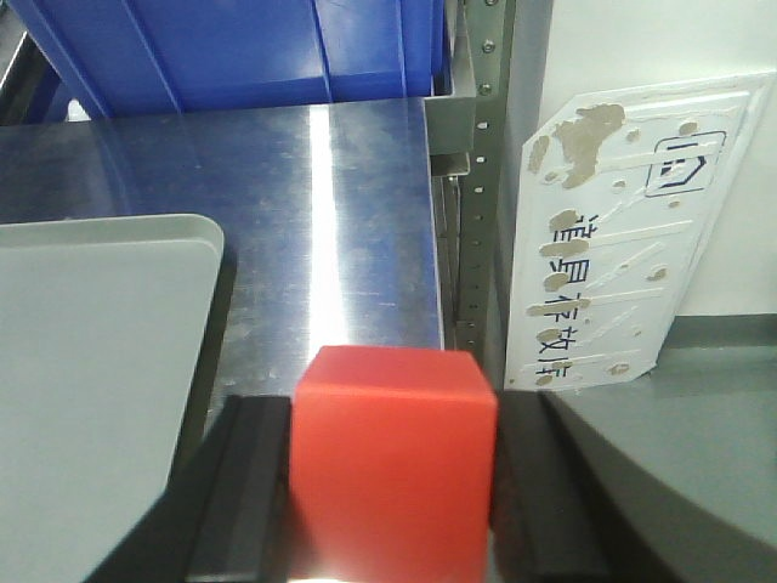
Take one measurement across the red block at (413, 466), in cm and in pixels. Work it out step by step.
Real span ≈ 3.2 cm
Opposite edges: (289, 463), (493, 468)
Span in the image = sqrt((493 - 289)^2 + (468 - 463)^2) = 204 px
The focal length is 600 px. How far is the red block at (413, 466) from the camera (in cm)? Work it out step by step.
Depth = focal length * real span / span in the image = 600 * 3.2 / 204 = 9.4 cm
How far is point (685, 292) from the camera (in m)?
1.024
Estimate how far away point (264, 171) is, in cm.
45.8
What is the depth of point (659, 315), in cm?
105.6
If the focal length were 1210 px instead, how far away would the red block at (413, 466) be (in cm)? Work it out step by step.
Depth = focal length * real span / span in the image = 1210 * 3.2 / 204 = 19.0 cm
